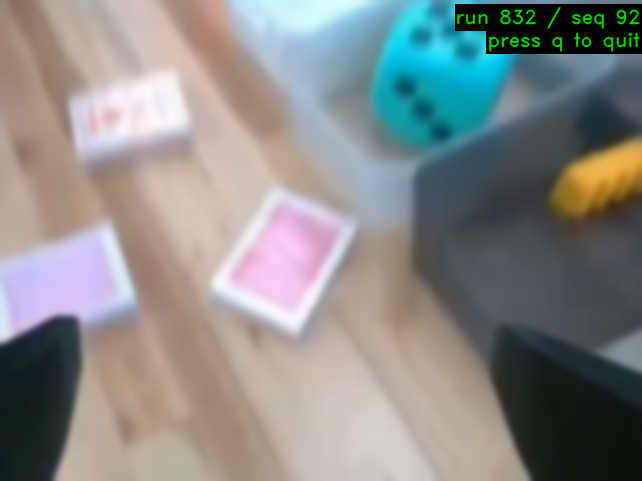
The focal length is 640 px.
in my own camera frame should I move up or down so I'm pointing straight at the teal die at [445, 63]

Up

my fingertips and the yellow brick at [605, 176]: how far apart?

Approximately 393 millimetres

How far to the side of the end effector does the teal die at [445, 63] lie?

Right by 131 millimetres

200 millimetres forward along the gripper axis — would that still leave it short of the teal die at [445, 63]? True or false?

True

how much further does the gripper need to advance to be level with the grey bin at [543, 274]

Approximately 290 millimetres

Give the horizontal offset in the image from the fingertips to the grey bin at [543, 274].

Right by 199 millimetres

